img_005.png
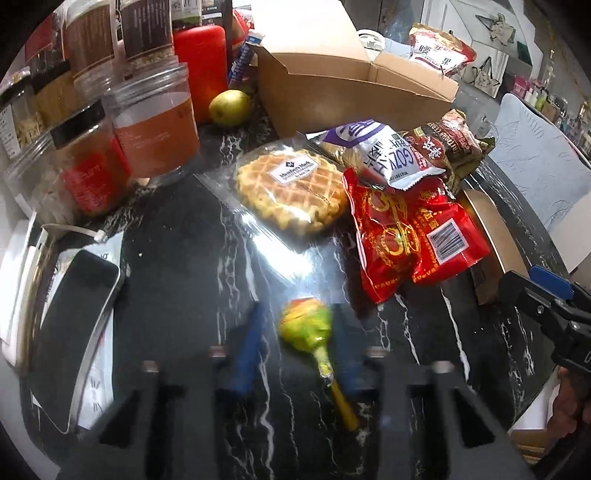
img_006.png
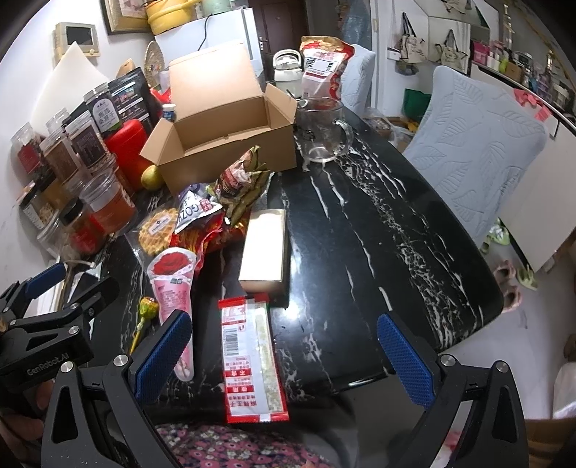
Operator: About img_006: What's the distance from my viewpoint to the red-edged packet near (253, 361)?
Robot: Roughly 8in from the viewpoint.
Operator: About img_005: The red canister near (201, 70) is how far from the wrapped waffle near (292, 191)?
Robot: It's about 9in.
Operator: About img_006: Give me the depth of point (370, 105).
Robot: Close to 74in.
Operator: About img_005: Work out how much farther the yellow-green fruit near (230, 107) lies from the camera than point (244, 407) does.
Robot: Approximately 5in.
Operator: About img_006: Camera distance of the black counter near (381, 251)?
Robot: Close to 11in.
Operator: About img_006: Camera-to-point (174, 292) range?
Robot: 9in, roughly.
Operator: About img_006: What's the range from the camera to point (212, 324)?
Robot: Estimated at 9in.
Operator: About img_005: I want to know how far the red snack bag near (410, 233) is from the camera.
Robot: Roughly 5in from the viewpoint.
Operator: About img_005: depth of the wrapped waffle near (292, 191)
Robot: Around 6in.
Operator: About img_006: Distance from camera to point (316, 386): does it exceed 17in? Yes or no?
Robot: No
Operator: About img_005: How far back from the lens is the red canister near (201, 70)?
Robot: Somewhere near 8in.
